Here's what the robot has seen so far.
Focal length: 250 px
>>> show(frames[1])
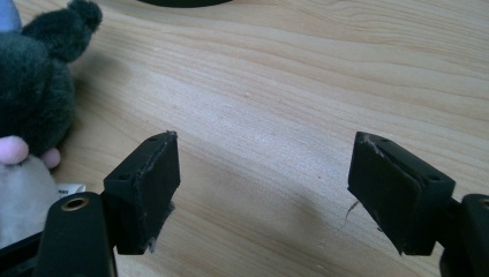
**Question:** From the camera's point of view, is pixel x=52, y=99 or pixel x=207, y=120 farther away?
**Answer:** pixel x=207, y=120

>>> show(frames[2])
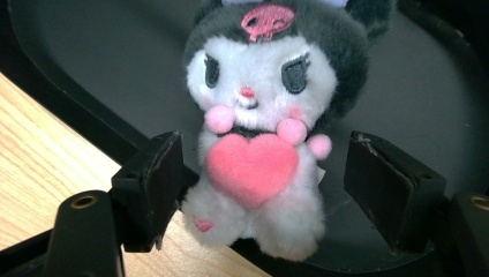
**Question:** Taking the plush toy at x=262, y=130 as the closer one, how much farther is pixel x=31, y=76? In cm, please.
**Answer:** 3.8 centimetres

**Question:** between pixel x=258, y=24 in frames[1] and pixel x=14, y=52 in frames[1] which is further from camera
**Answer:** pixel x=258, y=24 in frames[1]

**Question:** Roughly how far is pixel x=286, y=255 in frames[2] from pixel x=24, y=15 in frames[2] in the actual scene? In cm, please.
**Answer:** 18.8 centimetres

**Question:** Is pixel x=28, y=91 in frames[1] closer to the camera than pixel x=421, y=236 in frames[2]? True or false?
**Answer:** false

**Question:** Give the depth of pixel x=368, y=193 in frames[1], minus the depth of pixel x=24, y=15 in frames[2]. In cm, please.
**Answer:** -6.0 centimetres

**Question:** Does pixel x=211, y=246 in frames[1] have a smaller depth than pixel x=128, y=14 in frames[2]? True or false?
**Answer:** true

